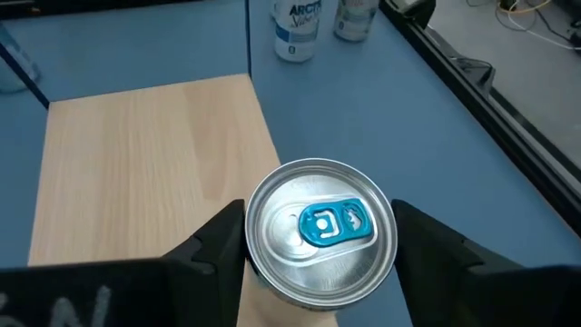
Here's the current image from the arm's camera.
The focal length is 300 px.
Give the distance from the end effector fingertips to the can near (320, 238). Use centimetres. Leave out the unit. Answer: 1.6
